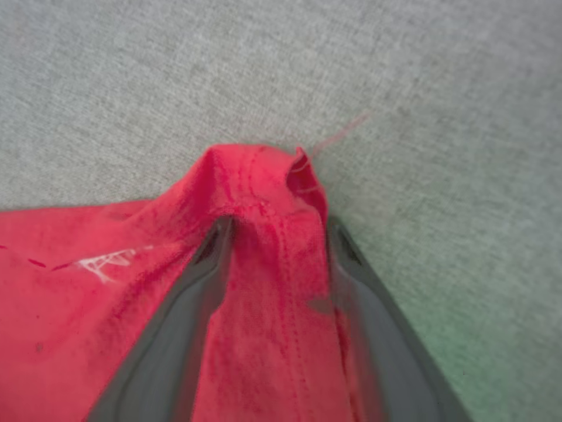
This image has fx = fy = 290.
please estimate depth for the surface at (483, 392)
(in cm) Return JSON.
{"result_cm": 8.1}

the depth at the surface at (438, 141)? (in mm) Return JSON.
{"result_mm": 78}

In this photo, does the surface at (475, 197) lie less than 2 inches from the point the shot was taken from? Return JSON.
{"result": false}

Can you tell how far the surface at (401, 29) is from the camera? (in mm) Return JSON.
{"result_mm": 77}

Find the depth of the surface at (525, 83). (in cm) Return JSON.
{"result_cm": 7.1}

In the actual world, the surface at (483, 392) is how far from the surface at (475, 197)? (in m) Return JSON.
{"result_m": 0.057}

